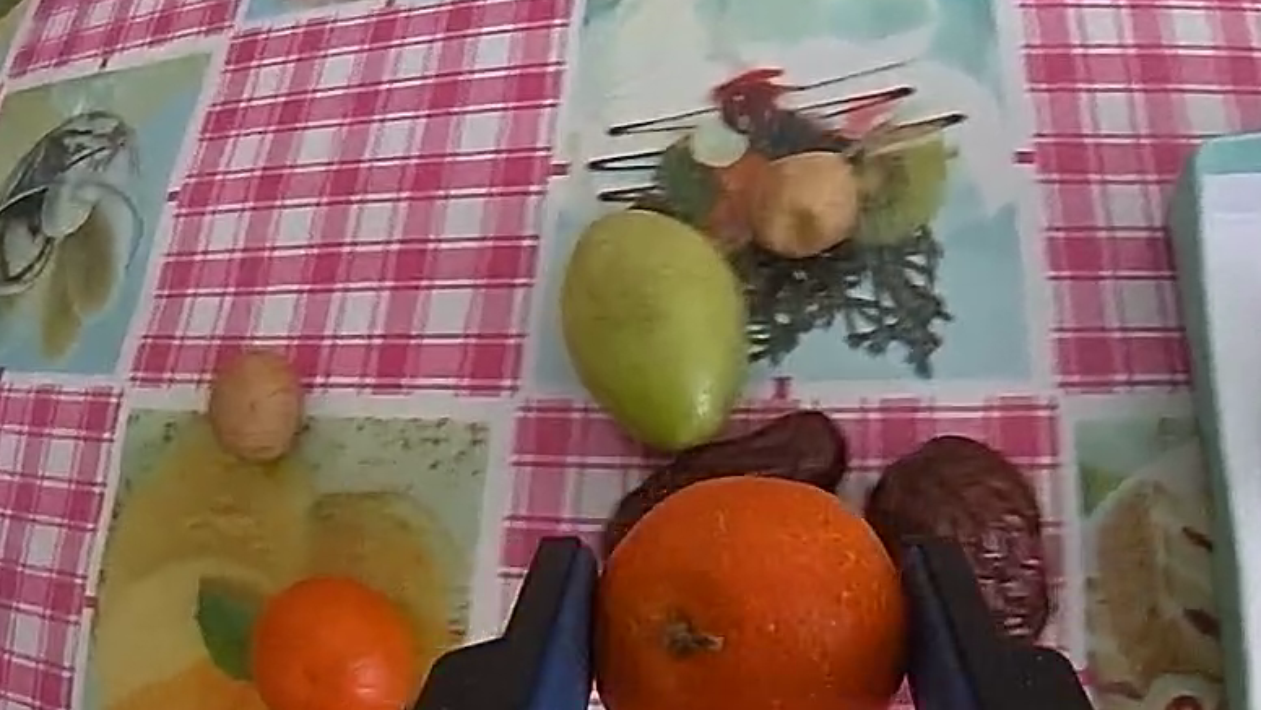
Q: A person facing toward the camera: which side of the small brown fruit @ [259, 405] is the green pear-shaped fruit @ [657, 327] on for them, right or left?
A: left
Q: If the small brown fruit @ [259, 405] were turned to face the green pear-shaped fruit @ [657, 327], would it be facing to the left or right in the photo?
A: right
